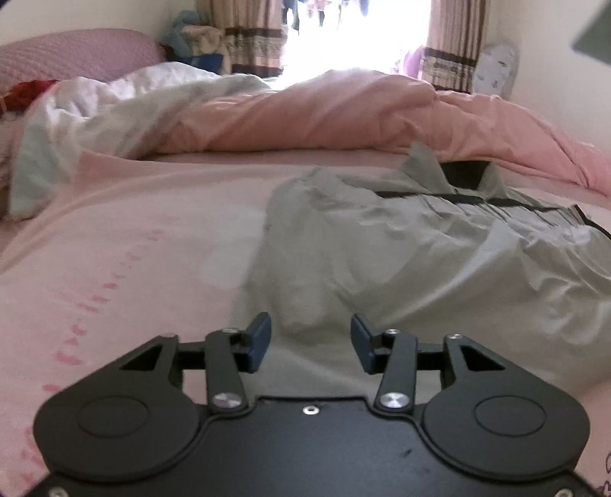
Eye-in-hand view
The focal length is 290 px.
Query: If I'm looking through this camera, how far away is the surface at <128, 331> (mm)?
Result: Around 188 mm.
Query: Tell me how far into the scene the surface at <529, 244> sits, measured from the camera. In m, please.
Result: Around 0.22 m.
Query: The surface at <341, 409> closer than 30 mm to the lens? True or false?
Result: False.
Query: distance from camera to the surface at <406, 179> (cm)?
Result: Around 39 cm.
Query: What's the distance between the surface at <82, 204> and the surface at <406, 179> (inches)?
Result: Around 20 in.
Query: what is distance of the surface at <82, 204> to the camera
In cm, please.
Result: Around 33 cm.
